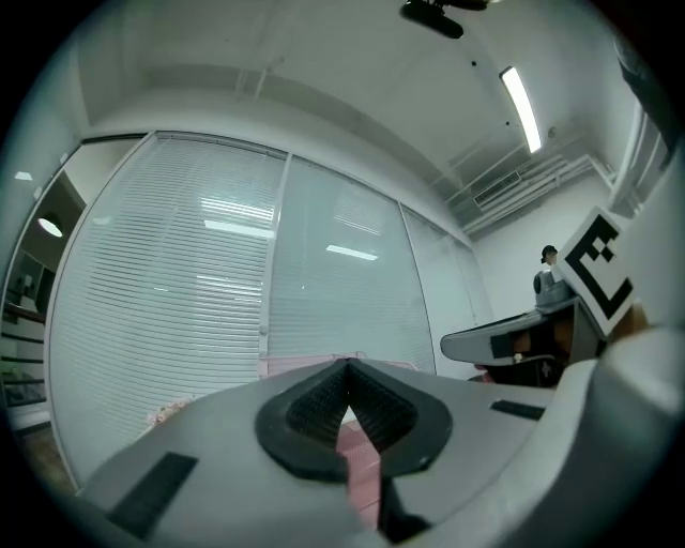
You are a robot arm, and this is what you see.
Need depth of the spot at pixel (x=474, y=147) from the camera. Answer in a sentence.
In camera coordinates, the spot at pixel (x=474, y=147) has a depth of 1.649 meters.
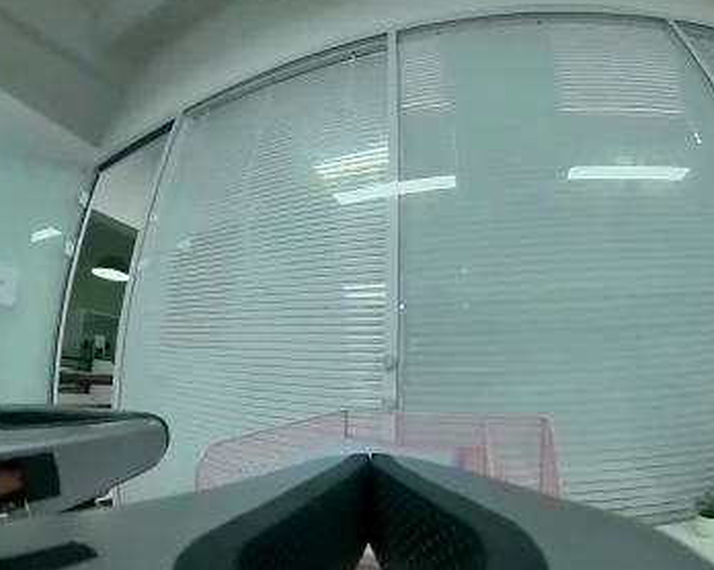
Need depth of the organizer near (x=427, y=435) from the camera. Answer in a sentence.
In camera coordinates, the organizer near (x=427, y=435) has a depth of 0.436 meters.
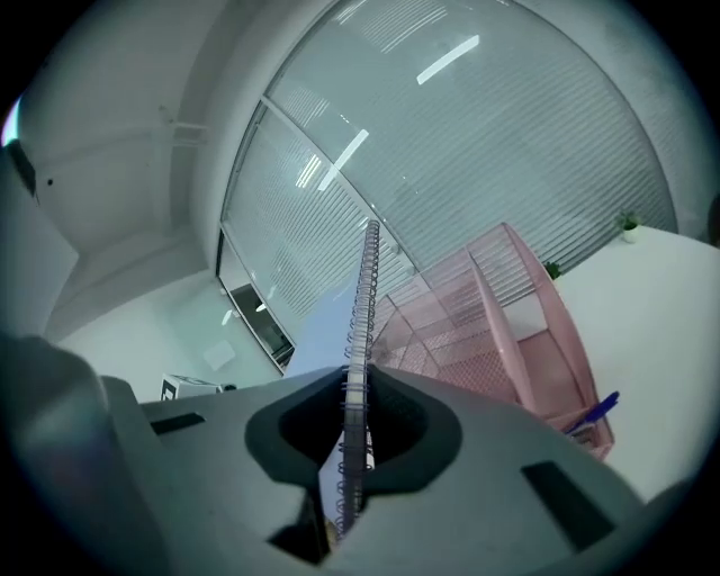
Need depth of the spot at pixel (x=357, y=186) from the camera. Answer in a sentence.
In camera coordinates, the spot at pixel (x=357, y=186) has a depth of 0.577 meters.
